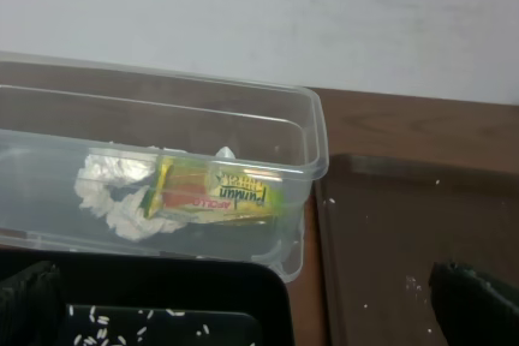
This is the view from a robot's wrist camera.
**How far is the black tray at 218,285 displaced sideways from the gripper fingers in centimetres? Reply in plain English.**
1.8 centimeters to the left.

**How far ahead, along the approach direction, is the black tray at 218,285 from the gripper fingers in centimetres? Reply in plain English.**
12.2 centimeters more.

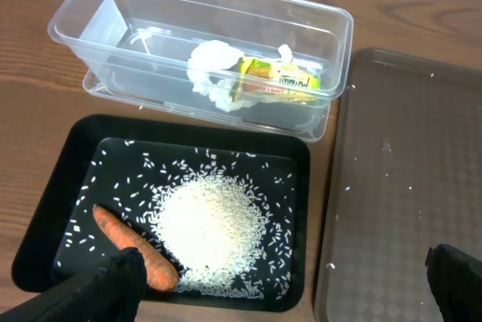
**How far is the black tray at 41,219 displaced sideways from the gripper fingers in centimetres? Reply in plain English.**
24.7 centimeters to the left.

**How far ahead, along the approach direction, is the black tray at 41,219 from the gripper fingers in centimetres? Reply in plain English.**
17.2 centimeters more.

